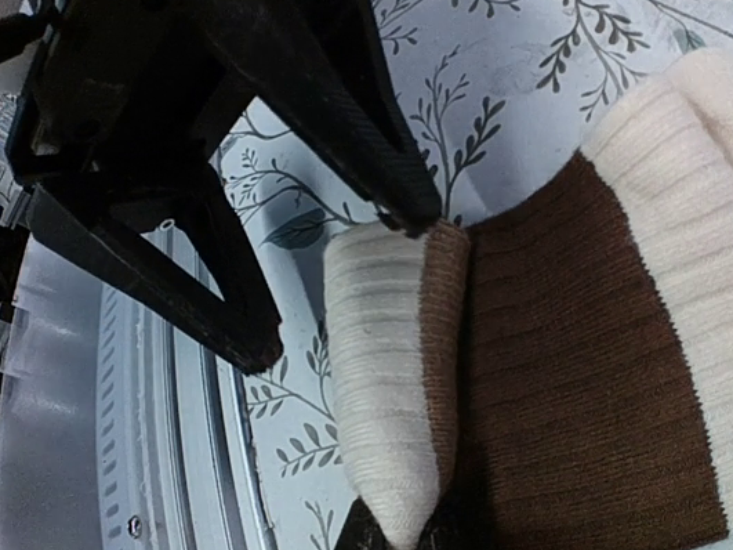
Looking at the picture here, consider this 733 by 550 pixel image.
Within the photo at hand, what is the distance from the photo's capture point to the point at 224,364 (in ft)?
0.545

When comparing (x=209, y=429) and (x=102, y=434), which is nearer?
(x=209, y=429)

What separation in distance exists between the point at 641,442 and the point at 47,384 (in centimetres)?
40.2

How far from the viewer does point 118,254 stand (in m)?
0.105

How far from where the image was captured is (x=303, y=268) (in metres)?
0.157

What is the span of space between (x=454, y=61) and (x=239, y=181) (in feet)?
0.367

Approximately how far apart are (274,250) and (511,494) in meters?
0.121

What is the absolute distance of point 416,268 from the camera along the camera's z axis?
10.0 centimetres

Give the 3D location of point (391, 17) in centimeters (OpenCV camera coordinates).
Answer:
(1.0, -11.3, 18.5)

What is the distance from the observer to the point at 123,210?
118mm

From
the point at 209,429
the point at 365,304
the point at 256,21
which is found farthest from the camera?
the point at 209,429

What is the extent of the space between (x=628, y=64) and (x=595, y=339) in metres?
0.079

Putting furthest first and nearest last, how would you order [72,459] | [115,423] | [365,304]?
[72,459] > [115,423] > [365,304]

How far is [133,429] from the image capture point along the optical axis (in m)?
0.193

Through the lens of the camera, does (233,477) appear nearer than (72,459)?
Yes

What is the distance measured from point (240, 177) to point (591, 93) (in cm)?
15.6

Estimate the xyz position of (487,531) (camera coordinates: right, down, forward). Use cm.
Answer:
(2.3, 5.0, 8.0)

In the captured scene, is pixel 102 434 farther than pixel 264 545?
Yes

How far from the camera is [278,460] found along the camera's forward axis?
0.133m

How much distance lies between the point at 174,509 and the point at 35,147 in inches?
5.38

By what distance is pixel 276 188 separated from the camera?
18.7cm

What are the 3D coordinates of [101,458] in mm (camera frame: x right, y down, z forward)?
(-141, 95, 209)

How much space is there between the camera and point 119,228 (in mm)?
109
